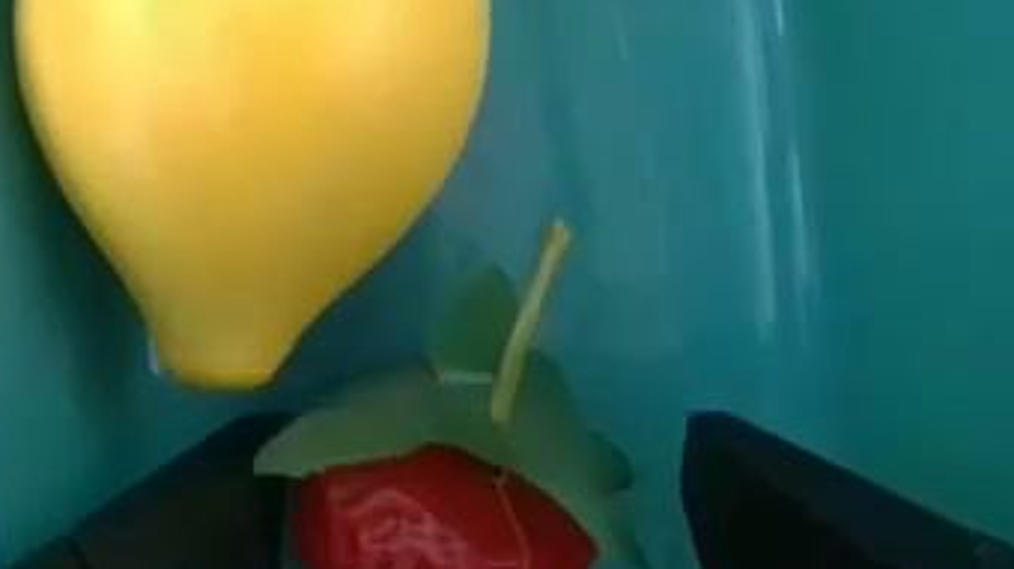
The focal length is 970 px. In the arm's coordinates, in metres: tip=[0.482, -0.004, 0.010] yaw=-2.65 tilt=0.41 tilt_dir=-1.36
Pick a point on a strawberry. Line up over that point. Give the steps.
Strawberry: at (436, 555)
Where the gripper would land: (493, 463)
Gap right in the picture: about -0.009 m
Gap up in the picture: about -0.008 m
Picture right, in the arm's axes = (cos(yaw), sin(yaw)) = (cos(-2.65), sin(-2.65)) = (-0.882, -0.472)
Picture up, in the arm's axes = (-sin(yaw), cos(yaw)) = (0.472, -0.882)
Move = gap right * picture right + gap up * picture up = -0.009 * (-0.882, -0.472) + (-0.008) * (0.472, -0.882) = (0.004, 0.011) m
New position = tip + move = (0.482, -0.004) + (0.004, 0.011) = (0.486, 0.007) m
Distance to move = sqrt(0.004^2 + 0.011^2) = 0.012 m
Lined up before the move (within 0.02 m)? 0.012 < 0.02, so yes
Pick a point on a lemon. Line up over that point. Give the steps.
Lemon: at (254, 49)
Where the gripper would land: (493, 463)
Gap right in the picture: about -0.026 m
Gap up in the picture: about 0.039 m
Picture right, in the arm's axes = (cos(yaw), sin(yaw)) = (cos(-2.65), sin(-2.65)) = (-0.882, -0.472)
Picture up, in the arm's axes = (-sin(yaw), cos(yaw)) = (0.472, -0.882)
Move = gap right * picture right + gap up * picture up = -0.026 * (-0.882, -0.472) + 0.039 * (0.472, -0.882) = (0.041, -0.022) m
New position = tip + move = (0.482, -0.004) + (0.041, -0.022) = (0.523, -0.026) m
Distance to move = sqrt(0.041^2 + (-0.022)^2) = 0.047 m
Lined up before the move (within 0.02 m)? 0.047 >= 0.02, so no
